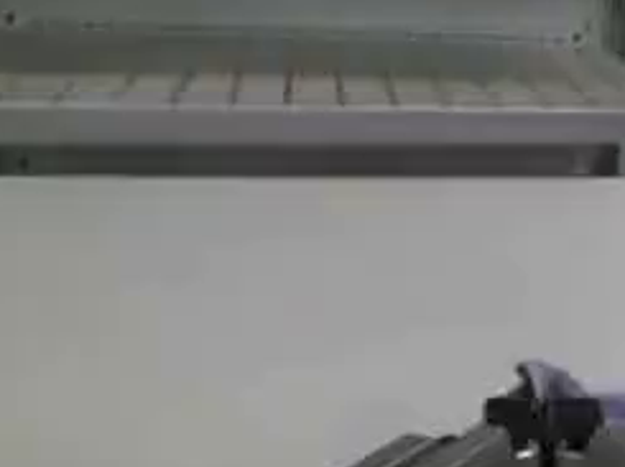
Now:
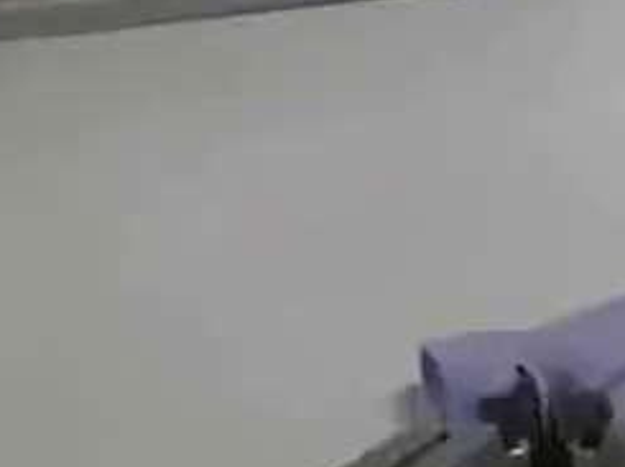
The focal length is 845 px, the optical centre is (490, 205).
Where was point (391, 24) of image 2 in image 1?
[460, 214]
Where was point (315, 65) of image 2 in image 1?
[368, 265]
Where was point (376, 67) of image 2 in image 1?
[446, 281]
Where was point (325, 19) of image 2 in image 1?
[379, 194]
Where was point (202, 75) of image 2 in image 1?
[225, 260]
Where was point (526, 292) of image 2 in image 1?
out of view
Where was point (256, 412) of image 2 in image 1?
out of view
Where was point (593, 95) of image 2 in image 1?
out of view
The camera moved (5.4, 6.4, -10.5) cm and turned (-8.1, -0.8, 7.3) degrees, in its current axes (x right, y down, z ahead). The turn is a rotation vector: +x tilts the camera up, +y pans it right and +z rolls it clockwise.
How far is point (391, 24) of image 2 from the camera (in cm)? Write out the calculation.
In image 1: (460, 214)
Lens distortion: small
Corrected for the turn = (460, 214) rotated by (8.1, 0.8, -7.3) degrees = (465, 97)
Shift in x = 465 - 391 = 74 px
Pixels from centre = 465 - 490 = -25 px
Depth = (focal length · move right - pixels from centre · move ahead) / shift = (845 · 5.4 - (-25) · (-10.5)) / 74 = (4563 - 262.5) / 74 = 4300.5 / 74 = 58.1 cm
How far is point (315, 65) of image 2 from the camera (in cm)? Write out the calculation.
In image 1: (368, 265)
Lens distortion: small
Corrected for the turn = (368, 265) rotated by (8.1, 0.8, -7.3) degrees = (381, 160)
Shift in y = 160 - 65 = 95 px
Pixels from centre = 160 - 205 = -45 px
Depth = (focal length · move down - pixels from centre · move ahead) / shift = (845 · 6.4 - (-45) · (-10.5)) / 95 = (5408 - 472.5) / 95 = 4935.5 / 95 = 52.0 cm
